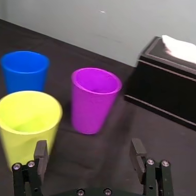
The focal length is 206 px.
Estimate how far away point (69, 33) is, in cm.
85.7
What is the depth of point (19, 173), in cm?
14.8
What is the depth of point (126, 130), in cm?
31.8
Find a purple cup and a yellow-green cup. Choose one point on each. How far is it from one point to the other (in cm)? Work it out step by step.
Purple cup: pixel (94, 98), depth: about 24.9 cm
Yellow-green cup: pixel (27, 124), depth: about 24.4 cm
Difference in the image plane: about 8.6 cm
Depth difference = 24.9 - 24.4 = 0.5 cm
Distance = sqrt(difference in the image plane^2 + depth difference^2) = sqrt(8.6^2 + 0.5^2) = 8.6 cm
